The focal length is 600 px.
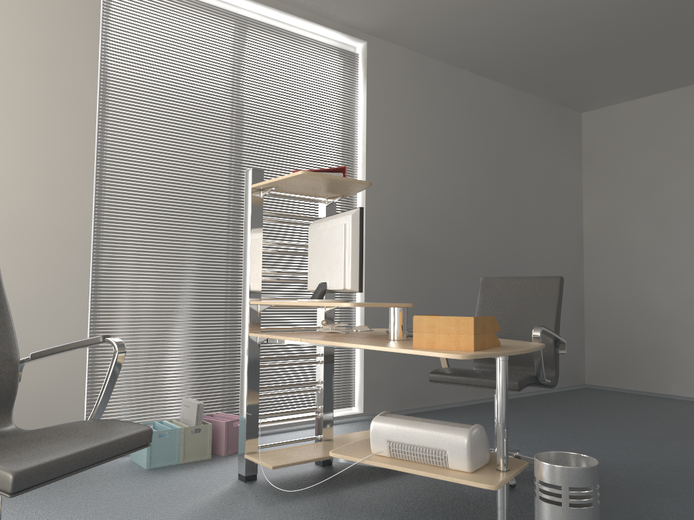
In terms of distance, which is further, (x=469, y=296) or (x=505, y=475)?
(x=469, y=296)

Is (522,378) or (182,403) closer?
(522,378)

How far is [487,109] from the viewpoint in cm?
562

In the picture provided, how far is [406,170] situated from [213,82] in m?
1.74

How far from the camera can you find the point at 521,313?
3.35 metres

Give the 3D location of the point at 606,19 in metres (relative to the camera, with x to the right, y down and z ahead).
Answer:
(1.92, -1.78, 4.44)

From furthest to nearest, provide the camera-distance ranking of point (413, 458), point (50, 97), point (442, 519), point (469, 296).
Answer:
point (469, 296)
point (50, 97)
point (442, 519)
point (413, 458)

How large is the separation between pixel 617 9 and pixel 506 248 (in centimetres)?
223

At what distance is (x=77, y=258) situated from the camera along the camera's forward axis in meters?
3.32

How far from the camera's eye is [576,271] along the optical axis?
6.43 metres

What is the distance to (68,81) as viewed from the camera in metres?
3.33

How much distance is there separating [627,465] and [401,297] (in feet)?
6.70

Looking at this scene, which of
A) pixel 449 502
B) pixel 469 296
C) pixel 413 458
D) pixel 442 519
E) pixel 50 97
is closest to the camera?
pixel 413 458

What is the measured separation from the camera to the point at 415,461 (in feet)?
7.56

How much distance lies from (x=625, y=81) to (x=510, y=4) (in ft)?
6.81

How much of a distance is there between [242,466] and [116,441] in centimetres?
153

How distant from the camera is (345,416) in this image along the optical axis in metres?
4.43

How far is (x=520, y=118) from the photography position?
5.93 metres

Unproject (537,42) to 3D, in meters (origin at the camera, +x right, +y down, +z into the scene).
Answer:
(1.53, -1.75, 4.84)

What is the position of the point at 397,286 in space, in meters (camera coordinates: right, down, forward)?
(0.40, 0.21, 4.80)

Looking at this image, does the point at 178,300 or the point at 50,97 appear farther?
the point at 178,300

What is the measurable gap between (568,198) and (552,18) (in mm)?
2412

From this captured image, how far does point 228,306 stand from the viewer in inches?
155
